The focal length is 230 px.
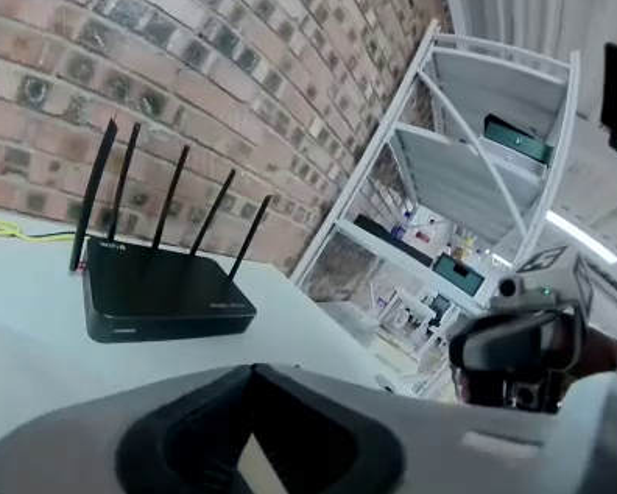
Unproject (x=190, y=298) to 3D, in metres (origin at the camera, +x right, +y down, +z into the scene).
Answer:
(-0.161, 0.072, 0.292)

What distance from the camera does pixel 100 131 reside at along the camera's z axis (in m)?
0.276

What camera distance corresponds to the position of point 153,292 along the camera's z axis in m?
0.250

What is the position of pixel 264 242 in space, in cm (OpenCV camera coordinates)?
(-14.0, -1.6, 73.8)

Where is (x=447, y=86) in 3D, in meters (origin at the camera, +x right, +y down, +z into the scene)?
(0.704, -0.756, 0.974)

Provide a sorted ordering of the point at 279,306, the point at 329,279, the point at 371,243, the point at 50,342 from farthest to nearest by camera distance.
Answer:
the point at 329,279, the point at 371,243, the point at 279,306, the point at 50,342

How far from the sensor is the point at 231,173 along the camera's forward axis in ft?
1.366

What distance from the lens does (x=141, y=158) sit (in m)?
0.353

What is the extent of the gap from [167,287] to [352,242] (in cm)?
105.2

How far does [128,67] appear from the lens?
26.0 cm

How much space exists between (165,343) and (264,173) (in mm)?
482

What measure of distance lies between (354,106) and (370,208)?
1.815ft

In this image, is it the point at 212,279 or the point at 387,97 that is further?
the point at 387,97

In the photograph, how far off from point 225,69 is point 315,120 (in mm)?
311

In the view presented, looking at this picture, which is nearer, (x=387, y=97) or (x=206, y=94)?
(x=206, y=94)

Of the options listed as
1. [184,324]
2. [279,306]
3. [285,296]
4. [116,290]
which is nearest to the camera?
[116,290]

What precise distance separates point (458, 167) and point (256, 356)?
3.216 feet

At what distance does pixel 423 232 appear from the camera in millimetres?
1490

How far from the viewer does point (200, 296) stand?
12.21 inches

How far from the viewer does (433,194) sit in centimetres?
129.9

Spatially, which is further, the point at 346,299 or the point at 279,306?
the point at 346,299

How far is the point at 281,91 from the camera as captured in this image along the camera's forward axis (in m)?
0.510

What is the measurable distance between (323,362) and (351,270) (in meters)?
1.024
